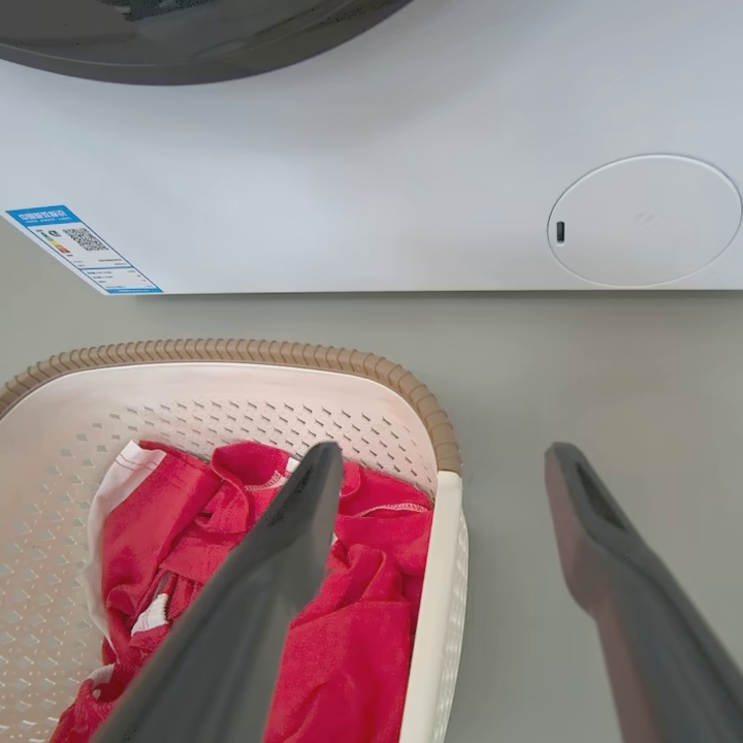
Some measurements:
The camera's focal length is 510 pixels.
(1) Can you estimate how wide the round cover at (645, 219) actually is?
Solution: 0.099 metres.
